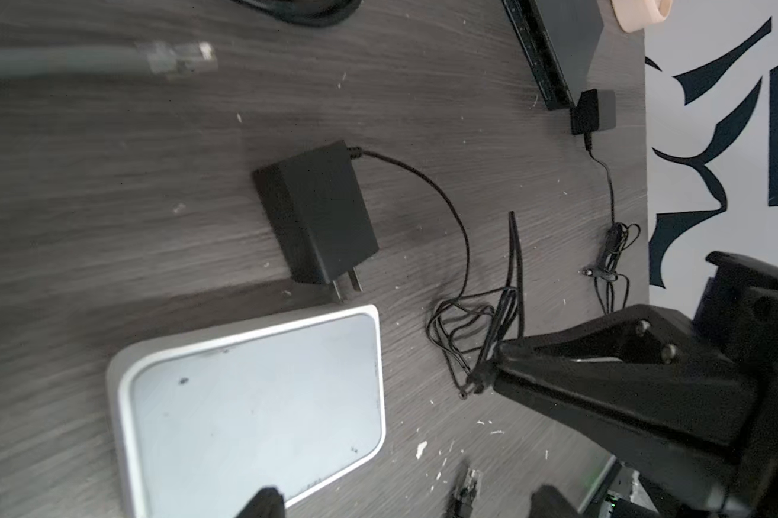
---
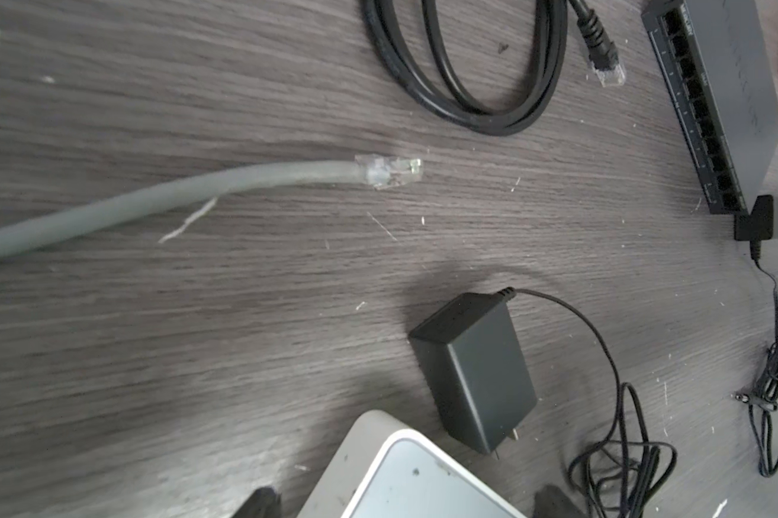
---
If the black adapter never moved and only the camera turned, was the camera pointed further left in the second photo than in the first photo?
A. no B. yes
B
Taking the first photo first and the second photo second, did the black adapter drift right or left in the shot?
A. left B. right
B
